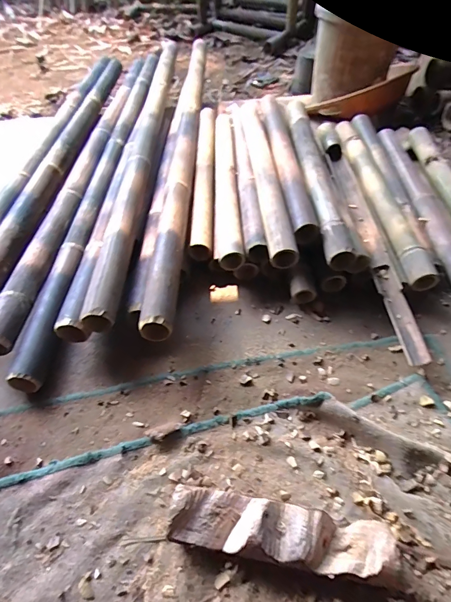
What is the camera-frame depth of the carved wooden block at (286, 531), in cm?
51.5
